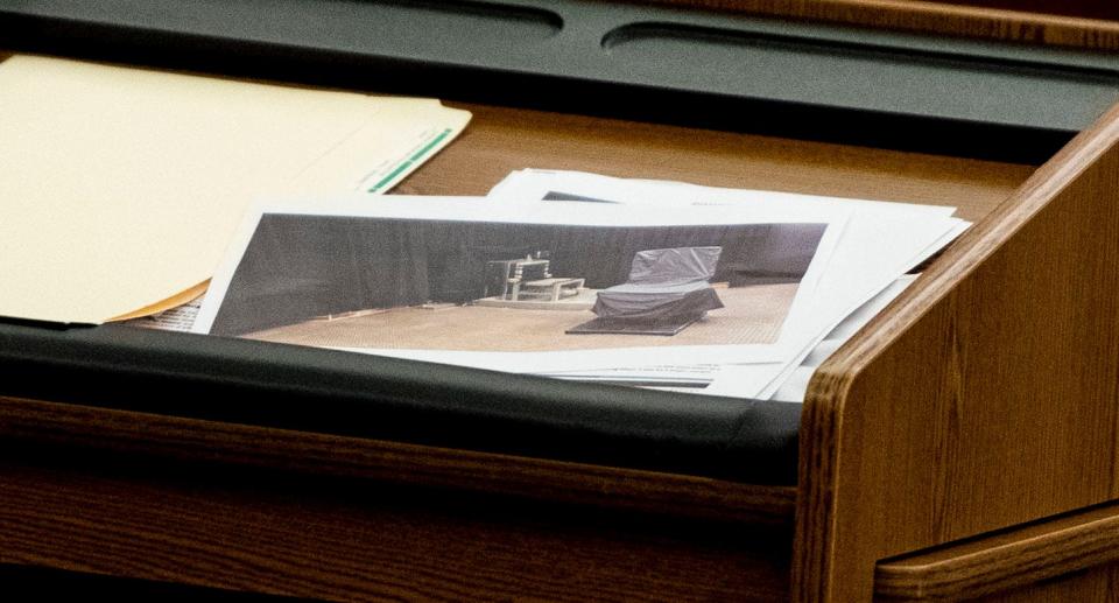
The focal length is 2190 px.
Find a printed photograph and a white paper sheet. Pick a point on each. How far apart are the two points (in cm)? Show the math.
Printed photograph: pixel (513, 284), depth ≈ 97.2 cm
White paper sheet: pixel (839, 286), depth ≈ 94.9 cm
Offset across the image ≈ 14.2 cm
Depth offset = 97.2 - 94.9 = 2.3 cm
Distance = sqrt(offset across the image^2 + depth offset^2) = sqrt(14.2^2 + 2.3^2) = 14.4 cm
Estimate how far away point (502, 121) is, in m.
1.21
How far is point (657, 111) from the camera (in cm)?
120.2
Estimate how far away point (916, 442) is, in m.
0.80
